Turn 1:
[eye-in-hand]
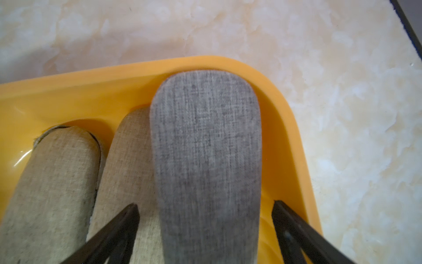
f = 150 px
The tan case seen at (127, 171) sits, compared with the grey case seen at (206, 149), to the left in the photo.
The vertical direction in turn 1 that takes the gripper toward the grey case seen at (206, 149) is up.
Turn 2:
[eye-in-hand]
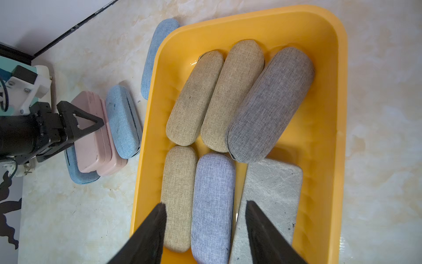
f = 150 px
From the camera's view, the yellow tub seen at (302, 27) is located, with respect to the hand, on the right.
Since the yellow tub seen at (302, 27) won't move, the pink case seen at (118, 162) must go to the right in the image to meet it.
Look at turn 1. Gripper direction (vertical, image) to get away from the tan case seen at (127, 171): down.
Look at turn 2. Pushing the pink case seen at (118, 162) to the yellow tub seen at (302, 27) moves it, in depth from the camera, closer
